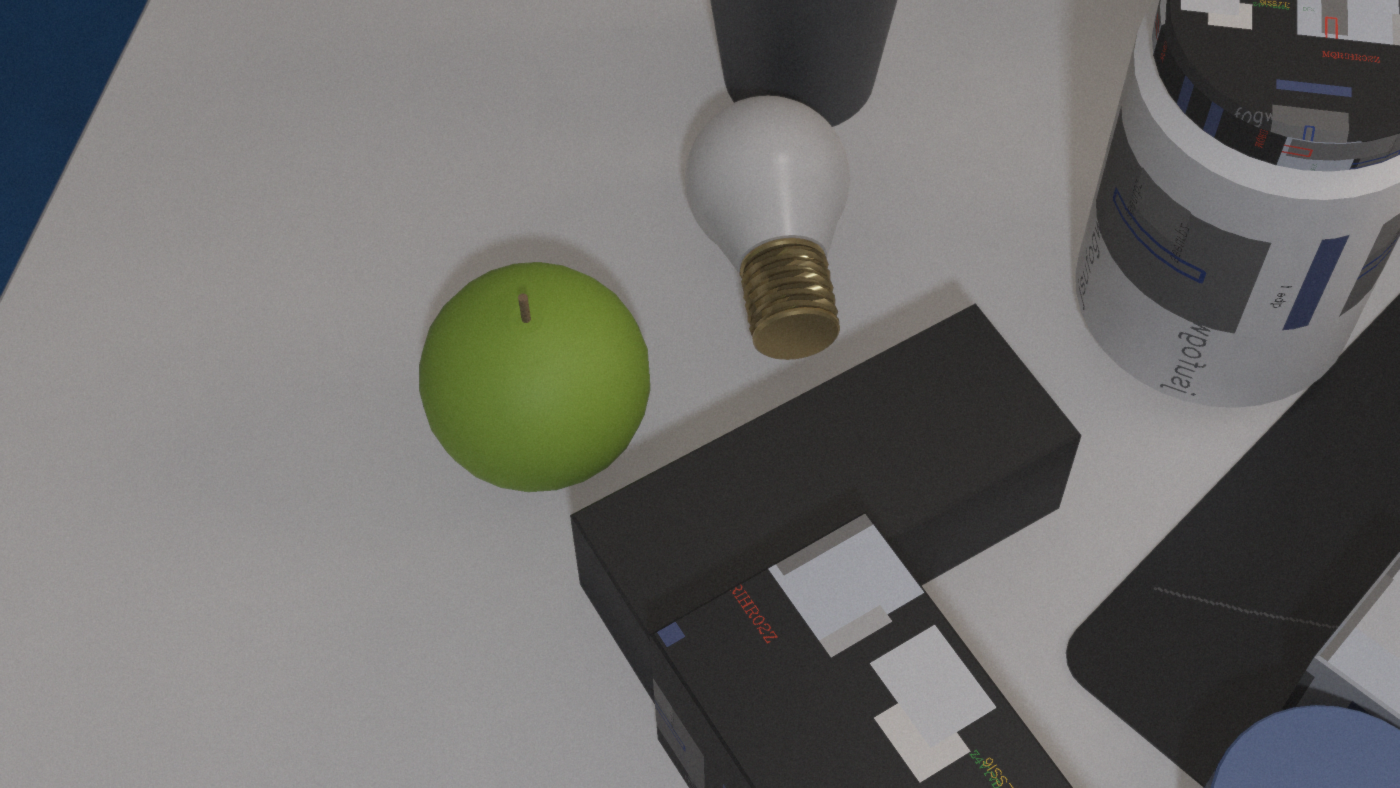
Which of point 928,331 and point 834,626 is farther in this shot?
point 928,331

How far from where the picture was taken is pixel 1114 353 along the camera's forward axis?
0.573 m

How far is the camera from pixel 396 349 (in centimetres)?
58.9

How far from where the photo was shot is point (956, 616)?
54.2 cm

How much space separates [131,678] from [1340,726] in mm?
313

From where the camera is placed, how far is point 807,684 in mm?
459

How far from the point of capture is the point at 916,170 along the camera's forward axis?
0.621 meters

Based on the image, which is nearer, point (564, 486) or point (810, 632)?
point (810, 632)

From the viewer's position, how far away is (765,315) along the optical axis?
0.555 m

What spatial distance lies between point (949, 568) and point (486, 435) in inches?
5.21

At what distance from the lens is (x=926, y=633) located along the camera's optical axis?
465 mm

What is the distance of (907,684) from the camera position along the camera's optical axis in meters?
0.459

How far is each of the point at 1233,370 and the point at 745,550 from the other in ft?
0.493

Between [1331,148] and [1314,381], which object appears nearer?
[1331,148]

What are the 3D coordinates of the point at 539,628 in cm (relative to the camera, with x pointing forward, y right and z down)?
(54.2, -4.4, 6.4)

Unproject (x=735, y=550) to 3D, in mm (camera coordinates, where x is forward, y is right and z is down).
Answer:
(506, 9, 40)

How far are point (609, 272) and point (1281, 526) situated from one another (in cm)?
20.9
